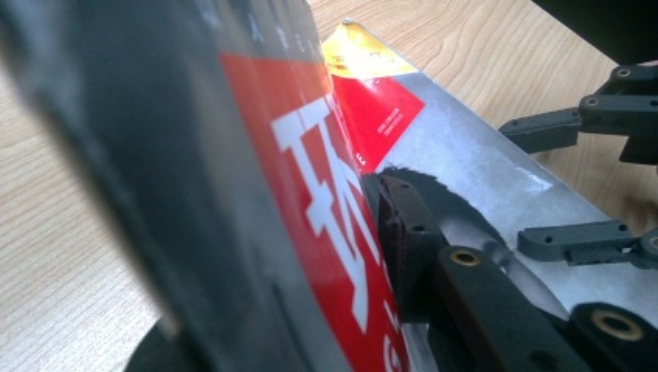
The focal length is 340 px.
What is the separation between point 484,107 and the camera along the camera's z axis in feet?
0.706

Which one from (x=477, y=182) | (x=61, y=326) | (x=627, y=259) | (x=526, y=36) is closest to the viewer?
(x=61, y=326)

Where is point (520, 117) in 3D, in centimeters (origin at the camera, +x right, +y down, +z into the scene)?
(12.6, -4.6, 22.1)

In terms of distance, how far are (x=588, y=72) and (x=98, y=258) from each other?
1.131 ft

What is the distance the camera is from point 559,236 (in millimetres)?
147

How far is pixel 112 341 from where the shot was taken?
112 millimetres

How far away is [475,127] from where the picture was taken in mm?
182

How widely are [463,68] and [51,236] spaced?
0.237m

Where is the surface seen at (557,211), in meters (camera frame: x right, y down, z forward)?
(0.122, 0.014, 0.178)

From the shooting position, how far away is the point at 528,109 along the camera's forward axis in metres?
0.227

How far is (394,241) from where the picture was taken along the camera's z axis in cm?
8.6

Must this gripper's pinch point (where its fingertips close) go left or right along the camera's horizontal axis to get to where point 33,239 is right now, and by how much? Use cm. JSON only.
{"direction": "left", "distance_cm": 11.4}

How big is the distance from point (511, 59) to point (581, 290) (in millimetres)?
165

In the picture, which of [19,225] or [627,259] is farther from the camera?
[627,259]

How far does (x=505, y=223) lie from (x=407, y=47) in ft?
0.414

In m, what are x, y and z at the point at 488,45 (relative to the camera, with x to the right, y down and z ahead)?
(0.115, -0.102, 0.244)

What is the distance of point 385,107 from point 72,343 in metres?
0.163

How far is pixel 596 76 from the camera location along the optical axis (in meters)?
0.266

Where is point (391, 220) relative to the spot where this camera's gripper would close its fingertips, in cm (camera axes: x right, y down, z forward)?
(0.7, 0.2, -2.4)

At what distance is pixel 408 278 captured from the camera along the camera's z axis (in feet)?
0.258

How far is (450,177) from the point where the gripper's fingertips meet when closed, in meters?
0.082

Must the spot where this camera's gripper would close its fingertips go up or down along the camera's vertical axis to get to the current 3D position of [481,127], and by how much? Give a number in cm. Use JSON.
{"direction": "up", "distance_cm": 3.9}

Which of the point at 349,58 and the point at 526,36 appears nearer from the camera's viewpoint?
the point at 349,58

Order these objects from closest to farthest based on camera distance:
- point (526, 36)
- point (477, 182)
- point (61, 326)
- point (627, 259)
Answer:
point (61, 326) < point (627, 259) < point (477, 182) < point (526, 36)

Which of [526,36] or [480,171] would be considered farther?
[526,36]

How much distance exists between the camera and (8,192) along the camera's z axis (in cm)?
12.2

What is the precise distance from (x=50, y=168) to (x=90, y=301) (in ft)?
0.182
